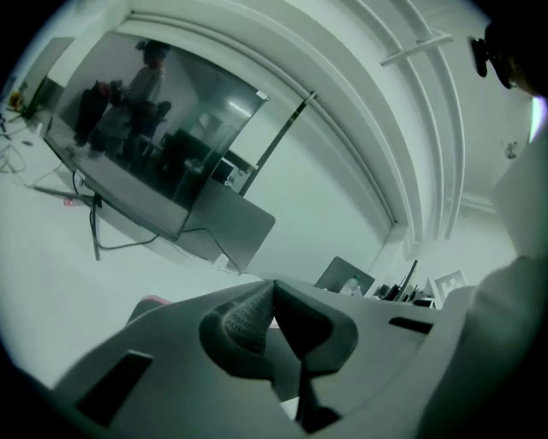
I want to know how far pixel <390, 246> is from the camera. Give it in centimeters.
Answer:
Its depth is about 132 centimeters.
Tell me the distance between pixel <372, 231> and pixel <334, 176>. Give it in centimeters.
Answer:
Somewhere around 86 centimeters.
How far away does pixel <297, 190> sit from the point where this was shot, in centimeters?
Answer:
It's 79 centimeters away.
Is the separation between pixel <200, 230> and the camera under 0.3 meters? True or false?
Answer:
false
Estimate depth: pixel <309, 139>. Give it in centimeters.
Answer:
Estimated at 74 centimeters.
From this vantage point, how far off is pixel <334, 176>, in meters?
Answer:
About 0.87 meters.
